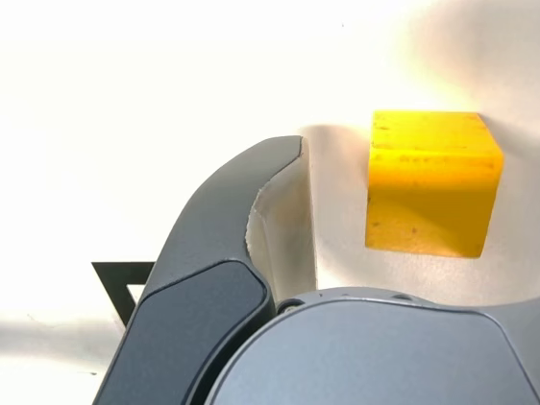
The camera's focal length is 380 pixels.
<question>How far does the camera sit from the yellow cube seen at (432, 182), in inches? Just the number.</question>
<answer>4.7</answer>
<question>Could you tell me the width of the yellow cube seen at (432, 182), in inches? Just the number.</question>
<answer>1.6</answer>
